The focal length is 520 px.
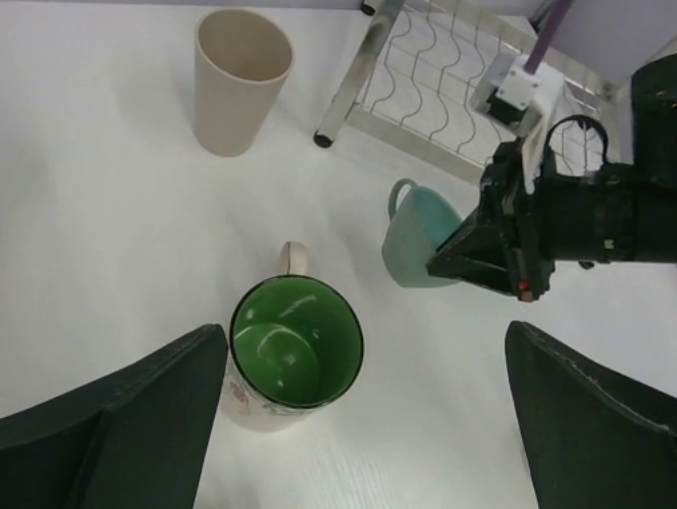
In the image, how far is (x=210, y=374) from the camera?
0.136 metres

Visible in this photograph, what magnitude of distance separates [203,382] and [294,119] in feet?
1.699

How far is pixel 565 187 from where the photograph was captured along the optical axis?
1.057 feet

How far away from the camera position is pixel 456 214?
0.486 metres

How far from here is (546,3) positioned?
2.896ft

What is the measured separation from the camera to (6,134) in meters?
0.489

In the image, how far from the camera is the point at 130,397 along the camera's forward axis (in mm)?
93

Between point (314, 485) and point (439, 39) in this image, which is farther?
point (439, 39)

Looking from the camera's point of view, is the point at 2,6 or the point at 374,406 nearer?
the point at 374,406

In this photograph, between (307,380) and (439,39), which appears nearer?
(307,380)

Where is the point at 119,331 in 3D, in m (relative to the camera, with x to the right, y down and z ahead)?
(-0.185, 0.066, 0.446)

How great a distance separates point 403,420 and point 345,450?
67 millimetres

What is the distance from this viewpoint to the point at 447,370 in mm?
536

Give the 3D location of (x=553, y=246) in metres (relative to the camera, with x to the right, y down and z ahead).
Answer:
(0.140, -0.005, 0.332)

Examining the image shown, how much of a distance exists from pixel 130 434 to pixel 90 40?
582 millimetres

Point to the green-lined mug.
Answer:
(294, 350)

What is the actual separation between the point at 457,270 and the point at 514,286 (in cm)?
5.3

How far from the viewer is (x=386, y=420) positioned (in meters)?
0.490
